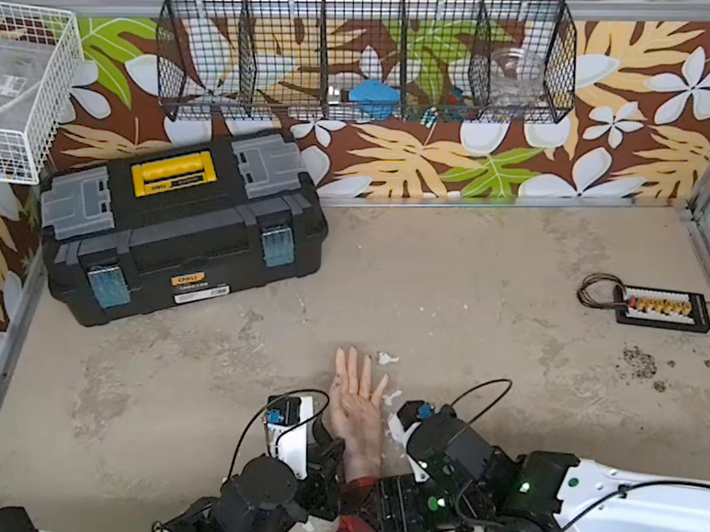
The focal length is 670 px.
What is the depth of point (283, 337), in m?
1.056
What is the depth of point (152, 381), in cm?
100.8
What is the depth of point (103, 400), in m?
0.988
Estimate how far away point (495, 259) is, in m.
1.159
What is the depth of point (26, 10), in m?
0.924
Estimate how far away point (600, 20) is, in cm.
99.4
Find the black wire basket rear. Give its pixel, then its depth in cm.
(287, 47), 99.2 cm
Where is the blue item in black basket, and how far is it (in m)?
(377, 100), 0.958 m
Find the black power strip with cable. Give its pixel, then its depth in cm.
(663, 309), 107.0 cm
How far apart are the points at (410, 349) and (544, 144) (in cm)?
44.3
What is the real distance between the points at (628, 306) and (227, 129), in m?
0.718
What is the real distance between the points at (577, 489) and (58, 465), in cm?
69.1
